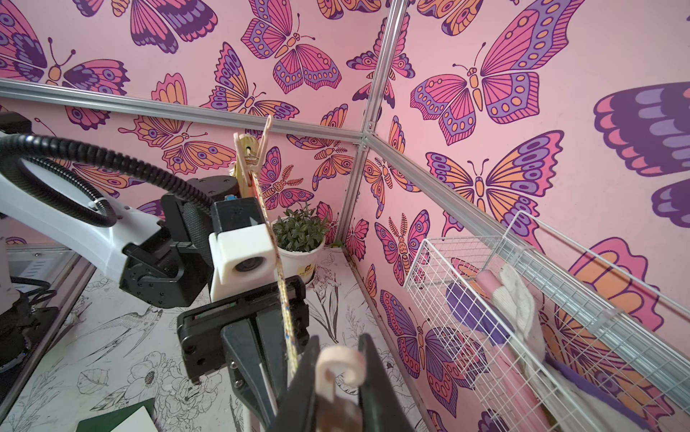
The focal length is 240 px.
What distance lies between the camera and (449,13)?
19.87 inches

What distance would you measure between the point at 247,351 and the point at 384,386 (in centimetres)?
13.2

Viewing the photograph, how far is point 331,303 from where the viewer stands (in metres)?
0.705

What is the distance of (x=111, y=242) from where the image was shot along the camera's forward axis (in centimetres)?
24.5

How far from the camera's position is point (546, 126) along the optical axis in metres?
0.347

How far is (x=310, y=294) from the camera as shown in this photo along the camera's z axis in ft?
2.343

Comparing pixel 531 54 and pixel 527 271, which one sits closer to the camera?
pixel 527 271

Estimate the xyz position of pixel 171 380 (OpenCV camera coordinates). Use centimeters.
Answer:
(-32.4, 30.6, 47.1)

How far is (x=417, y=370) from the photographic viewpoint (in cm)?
57.8

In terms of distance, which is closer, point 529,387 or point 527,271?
point 529,387

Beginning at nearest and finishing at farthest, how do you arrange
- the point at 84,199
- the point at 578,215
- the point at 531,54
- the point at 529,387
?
the point at 529,387, the point at 84,199, the point at 578,215, the point at 531,54

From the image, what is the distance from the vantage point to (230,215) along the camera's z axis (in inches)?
5.89

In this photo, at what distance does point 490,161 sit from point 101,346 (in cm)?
82.0

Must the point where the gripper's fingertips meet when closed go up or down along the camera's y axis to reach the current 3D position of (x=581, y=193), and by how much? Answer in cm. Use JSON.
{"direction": "up", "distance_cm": 7.3}

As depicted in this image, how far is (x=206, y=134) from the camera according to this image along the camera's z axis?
2.120ft

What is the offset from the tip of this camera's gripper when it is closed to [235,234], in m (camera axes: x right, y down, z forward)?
(-0.062, -0.038, 0.049)

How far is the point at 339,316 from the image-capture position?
67.4 centimetres

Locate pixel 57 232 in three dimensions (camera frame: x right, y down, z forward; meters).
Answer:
(-0.287, 0.020, 0.247)

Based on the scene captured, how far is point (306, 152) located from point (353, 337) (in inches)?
20.32

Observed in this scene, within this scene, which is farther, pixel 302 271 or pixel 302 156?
pixel 302 156

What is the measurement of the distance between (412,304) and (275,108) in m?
0.603

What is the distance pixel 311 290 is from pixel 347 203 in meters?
0.319

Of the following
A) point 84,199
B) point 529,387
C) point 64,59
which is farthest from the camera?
point 64,59

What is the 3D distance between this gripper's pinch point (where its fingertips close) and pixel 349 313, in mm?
634

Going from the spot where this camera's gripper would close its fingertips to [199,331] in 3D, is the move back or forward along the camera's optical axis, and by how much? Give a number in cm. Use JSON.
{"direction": "forward", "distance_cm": 7.6}

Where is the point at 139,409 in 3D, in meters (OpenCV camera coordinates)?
(-0.350, 0.325, 0.427)

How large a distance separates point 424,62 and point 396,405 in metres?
0.651
